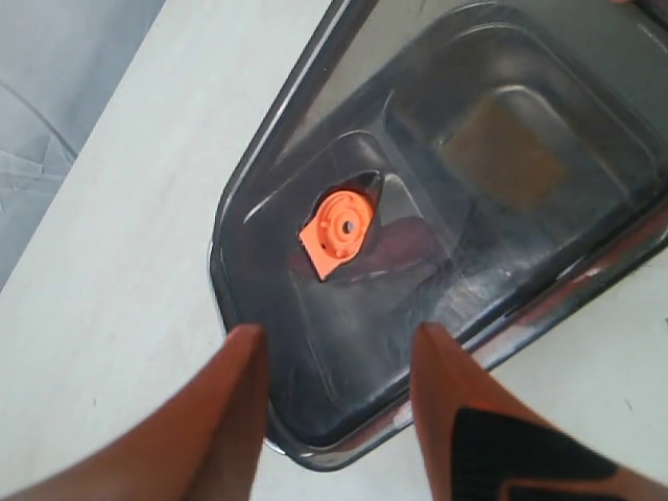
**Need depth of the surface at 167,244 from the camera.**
431 millimetres.

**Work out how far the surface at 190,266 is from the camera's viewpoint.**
407 millimetres.

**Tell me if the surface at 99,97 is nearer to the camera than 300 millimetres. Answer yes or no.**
No.

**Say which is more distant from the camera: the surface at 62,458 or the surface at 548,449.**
The surface at 62,458.

